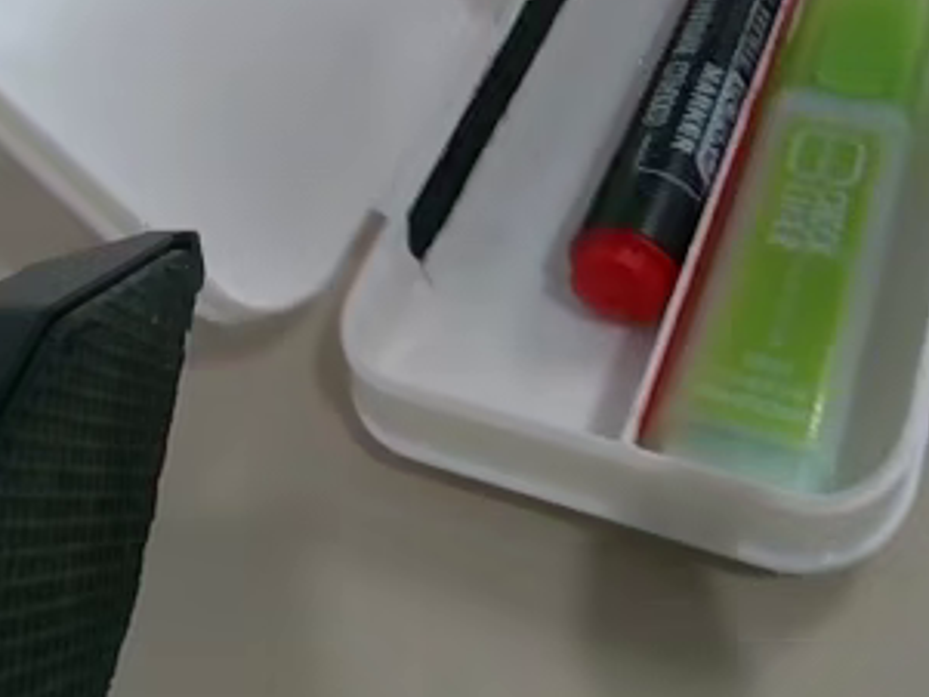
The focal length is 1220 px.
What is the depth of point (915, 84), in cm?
22.8
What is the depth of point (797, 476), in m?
0.17
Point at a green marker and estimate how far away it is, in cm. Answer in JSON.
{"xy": [757, 411], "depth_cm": 17.7}
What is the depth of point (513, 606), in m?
0.17
